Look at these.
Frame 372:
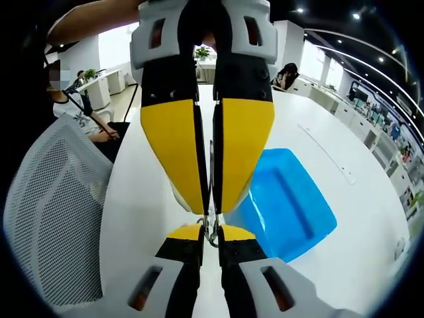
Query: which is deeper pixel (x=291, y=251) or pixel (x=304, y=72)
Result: Pixel (x=304, y=72).
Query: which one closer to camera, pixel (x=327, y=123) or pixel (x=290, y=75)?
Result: Pixel (x=327, y=123).
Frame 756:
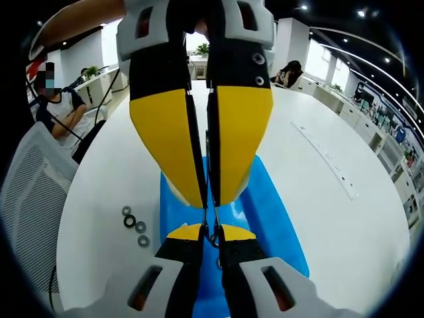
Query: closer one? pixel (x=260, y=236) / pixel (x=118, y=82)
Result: Pixel (x=260, y=236).
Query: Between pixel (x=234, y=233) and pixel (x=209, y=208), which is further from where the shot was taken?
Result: Pixel (x=209, y=208).
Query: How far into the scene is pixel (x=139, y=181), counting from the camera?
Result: 19.7 centimetres.
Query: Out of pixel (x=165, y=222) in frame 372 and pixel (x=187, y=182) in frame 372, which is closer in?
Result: Pixel (x=187, y=182) in frame 372.
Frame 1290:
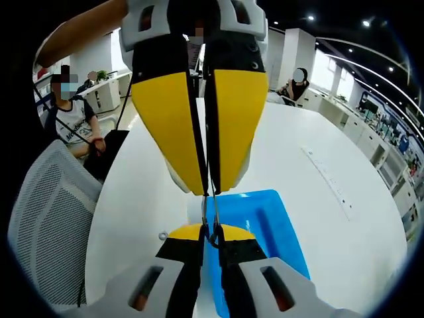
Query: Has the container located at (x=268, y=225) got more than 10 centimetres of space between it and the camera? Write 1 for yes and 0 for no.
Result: 1
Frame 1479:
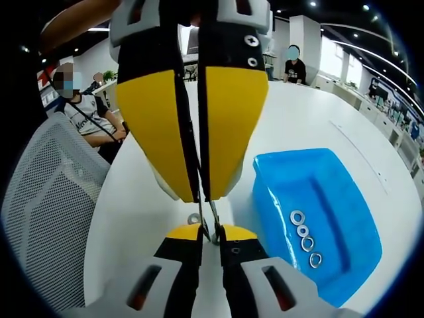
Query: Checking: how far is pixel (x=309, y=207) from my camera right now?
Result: 13.9 centimetres.
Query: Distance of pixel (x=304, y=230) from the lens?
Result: 11.8 centimetres.
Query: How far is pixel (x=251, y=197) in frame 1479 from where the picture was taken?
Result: 16.1 centimetres.
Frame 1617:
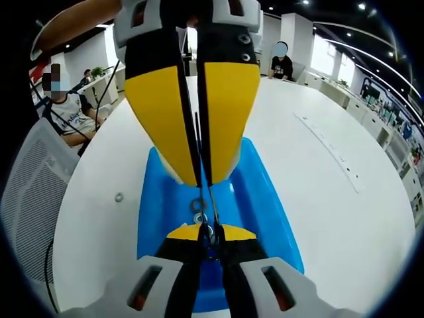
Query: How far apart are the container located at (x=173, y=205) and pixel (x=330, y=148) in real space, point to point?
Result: 34.7 centimetres.
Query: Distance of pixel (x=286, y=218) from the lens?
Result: 9.8 centimetres.
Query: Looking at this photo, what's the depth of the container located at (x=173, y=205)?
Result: 15.9 centimetres.
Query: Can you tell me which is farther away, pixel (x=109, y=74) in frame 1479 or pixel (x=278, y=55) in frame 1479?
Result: Pixel (x=278, y=55) in frame 1479.
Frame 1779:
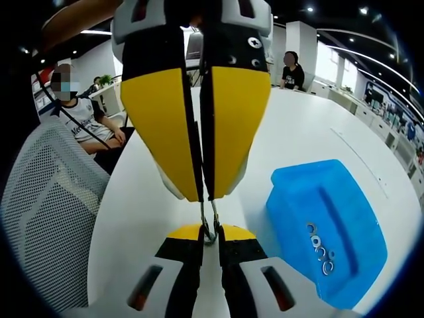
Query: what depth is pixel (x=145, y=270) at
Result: 4.4 centimetres.
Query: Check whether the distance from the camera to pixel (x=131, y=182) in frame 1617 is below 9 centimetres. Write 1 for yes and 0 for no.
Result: 0
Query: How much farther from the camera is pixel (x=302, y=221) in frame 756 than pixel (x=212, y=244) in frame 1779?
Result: 4.1 centimetres.
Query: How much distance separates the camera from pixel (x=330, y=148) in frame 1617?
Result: 24.6 centimetres.
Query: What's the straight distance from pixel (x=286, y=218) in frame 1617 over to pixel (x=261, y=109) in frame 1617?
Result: 33.0 centimetres.
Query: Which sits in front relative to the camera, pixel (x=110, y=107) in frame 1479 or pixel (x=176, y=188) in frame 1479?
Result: Pixel (x=176, y=188) in frame 1479.
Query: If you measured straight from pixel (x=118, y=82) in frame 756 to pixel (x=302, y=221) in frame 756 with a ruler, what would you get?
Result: 438.4 centimetres.
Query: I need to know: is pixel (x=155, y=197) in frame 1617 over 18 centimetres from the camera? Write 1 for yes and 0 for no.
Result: 0
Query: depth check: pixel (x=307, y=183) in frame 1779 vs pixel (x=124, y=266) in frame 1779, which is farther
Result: Pixel (x=307, y=183) in frame 1779.
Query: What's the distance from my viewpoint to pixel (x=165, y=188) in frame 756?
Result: 14.5 centimetres.
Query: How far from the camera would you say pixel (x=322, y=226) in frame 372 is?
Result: 14.7 centimetres.
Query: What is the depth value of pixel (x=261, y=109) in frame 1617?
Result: 35.4 centimetres.
